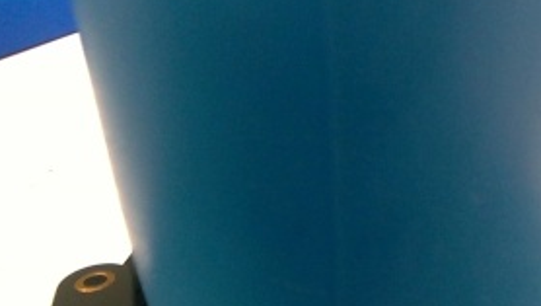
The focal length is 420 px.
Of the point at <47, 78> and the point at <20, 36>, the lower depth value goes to the point at <47, 78>.
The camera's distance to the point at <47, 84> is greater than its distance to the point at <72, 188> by 9.9 cm.
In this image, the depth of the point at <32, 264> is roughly 15.2 cm.
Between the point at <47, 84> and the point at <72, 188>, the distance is 12.9 cm.
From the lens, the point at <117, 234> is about 15.8 cm away.
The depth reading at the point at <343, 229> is 4.4 cm.
